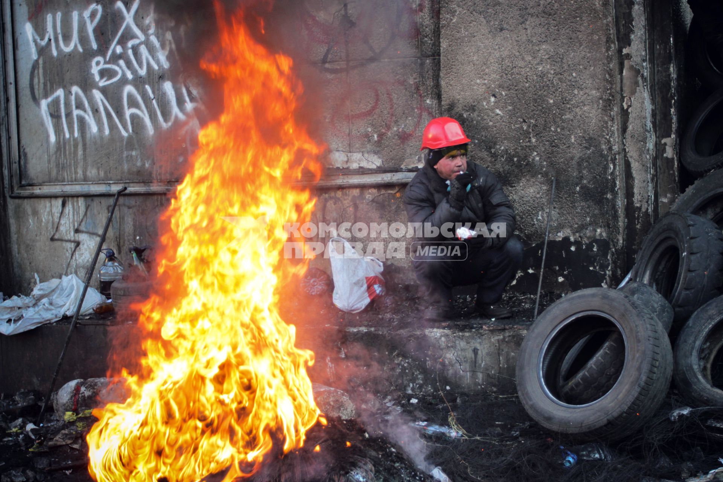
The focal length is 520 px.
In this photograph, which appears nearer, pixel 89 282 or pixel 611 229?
pixel 611 229

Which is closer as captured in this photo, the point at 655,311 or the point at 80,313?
the point at 655,311

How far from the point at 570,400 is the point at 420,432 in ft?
3.31

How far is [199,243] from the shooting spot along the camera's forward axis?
13.6 feet

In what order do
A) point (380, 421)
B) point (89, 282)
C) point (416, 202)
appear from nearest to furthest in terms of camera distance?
point (380, 421) → point (416, 202) → point (89, 282)

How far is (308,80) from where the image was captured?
18.3 feet

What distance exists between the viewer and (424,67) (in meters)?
5.32

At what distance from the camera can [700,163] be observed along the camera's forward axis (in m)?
4.82

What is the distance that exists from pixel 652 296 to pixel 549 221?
4.40ft

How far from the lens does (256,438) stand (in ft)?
10.3

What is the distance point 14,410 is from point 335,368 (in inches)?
118

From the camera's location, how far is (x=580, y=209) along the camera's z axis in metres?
4.86

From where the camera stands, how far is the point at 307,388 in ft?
11.7

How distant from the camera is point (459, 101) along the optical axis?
16.6ft

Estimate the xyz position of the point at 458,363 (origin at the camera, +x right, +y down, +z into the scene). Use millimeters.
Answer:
(795, 1001, 4254)

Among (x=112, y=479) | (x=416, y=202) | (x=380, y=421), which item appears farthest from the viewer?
(x=416, y=202)

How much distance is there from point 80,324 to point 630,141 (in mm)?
5506

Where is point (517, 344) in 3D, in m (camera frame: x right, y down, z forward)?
(1.25, 0.82, 4.15)

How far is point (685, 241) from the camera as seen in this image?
12.5 feet

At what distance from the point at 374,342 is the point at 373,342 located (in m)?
0.02

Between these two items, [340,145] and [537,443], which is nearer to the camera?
[537,443]

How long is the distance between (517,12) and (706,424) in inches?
147

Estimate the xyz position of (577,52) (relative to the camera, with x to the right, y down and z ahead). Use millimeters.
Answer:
(1977, -1719, 4762)
